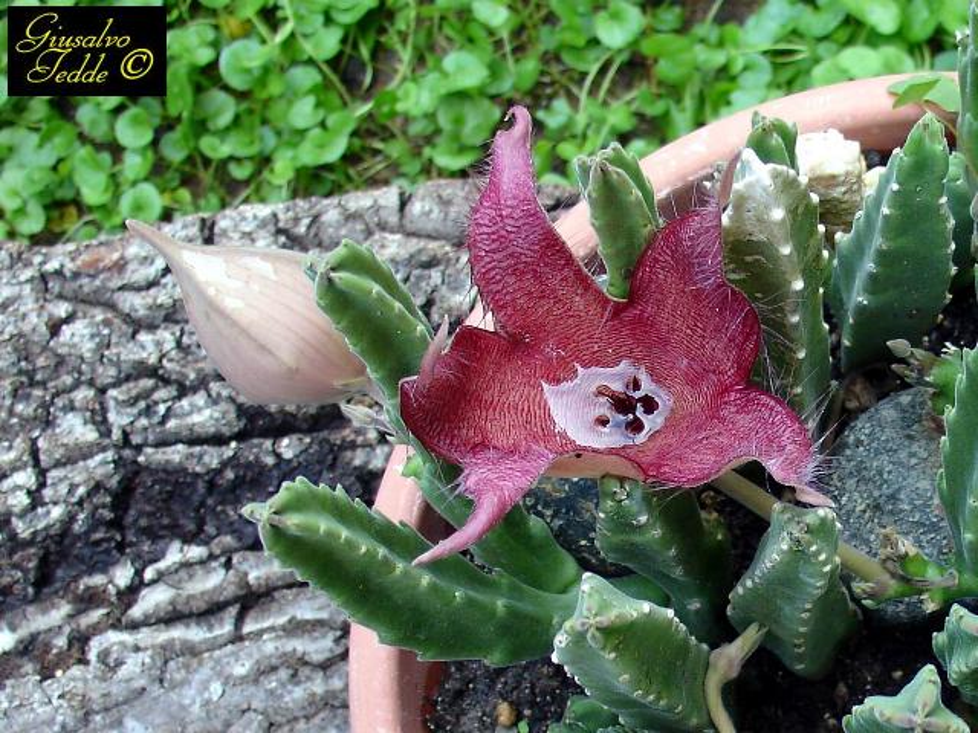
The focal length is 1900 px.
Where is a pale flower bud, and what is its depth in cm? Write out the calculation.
Position in the image: (260, 321)
Edges: (126, 223), (349, 394)
Apparent span = √((349 - 126)² + (394 - 223)²) = 281 px
Real span ≈ 6.7 cm
Distance = focal length · real span / apparent span = 1900 · 6.7 / 281 = 45.3 cm
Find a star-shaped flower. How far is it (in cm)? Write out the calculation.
Position in the image: (596, 364)
Edges: (459, 330), (807, 431)
Apparent span = √((807 - 459)² + (431 - 330)²) = 362 px
Real span ≈ 7.4 cm
Distance = focal length · real span / apparent span = 1900 · 7.4 / 362 = 38.8 cm
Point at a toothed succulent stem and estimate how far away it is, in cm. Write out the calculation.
Position in the image: (396, 359)
Edges: (332, 252), (540, 588)
Apparent span = √((540 - 332)² + (588 - 252)²) = 395 px
Real span ≈ 8.2 cm
Distance = focal length · real span / apparent span = 1900 · 8.2 / 395 = 39.4 cm
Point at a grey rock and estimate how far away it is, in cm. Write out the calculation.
Position in the image: (893, 483)
Edges: (887, 397), (896, 620)
Apparent span = √((896 - 887)² + (620 - 397)²) = 223 px
Real span ≈ 5.4 cm
Distance = focal length · real span / apparent span = 1900 · 5.4 / 223 = 46.0 cm
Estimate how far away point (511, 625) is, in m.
0.422
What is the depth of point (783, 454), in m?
0.367
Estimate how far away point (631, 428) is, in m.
0.404
